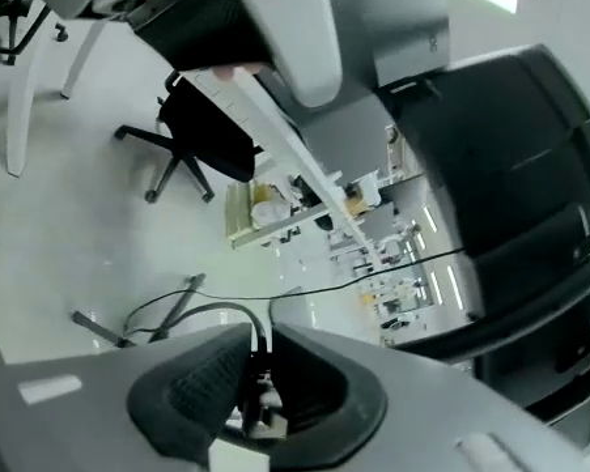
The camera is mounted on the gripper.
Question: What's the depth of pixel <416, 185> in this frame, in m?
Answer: 1.134 meters.

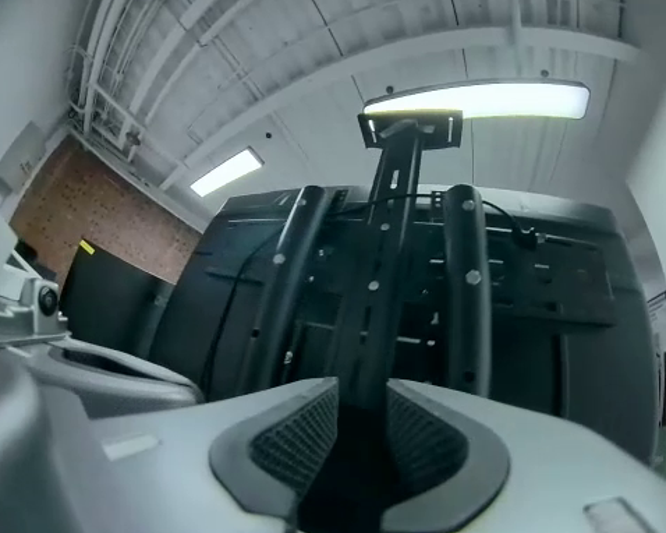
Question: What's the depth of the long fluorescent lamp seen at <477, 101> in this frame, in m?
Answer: 0.725 meters.

